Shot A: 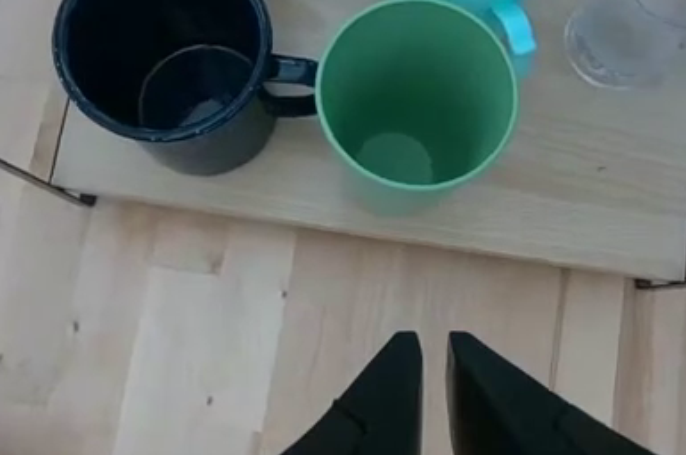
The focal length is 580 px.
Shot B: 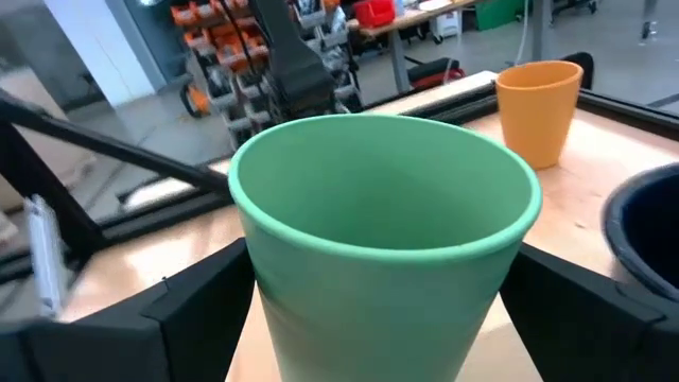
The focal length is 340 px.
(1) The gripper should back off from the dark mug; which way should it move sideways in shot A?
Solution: right
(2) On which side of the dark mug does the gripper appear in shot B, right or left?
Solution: left
